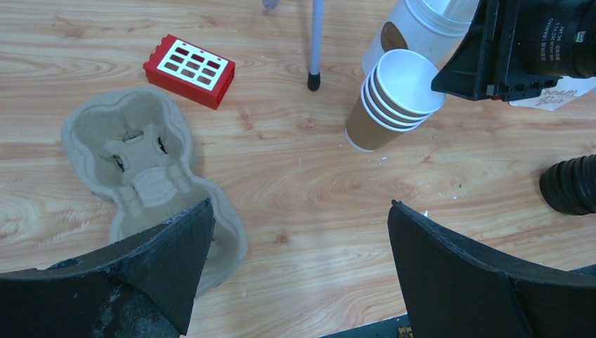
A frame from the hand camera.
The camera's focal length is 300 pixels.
From the camera's point of view, is the point at (308, 115) or the point at (110, 160) farther away?
the point at (308, 115)
Need the closer of the point at (270, 253) and the point at (166, 270) to the camera.
the point at (166, 270)
How far back from the lens is the point at (154, 182)?
279 mm
The point at (292, 98) is how far from the camera?
456 mm
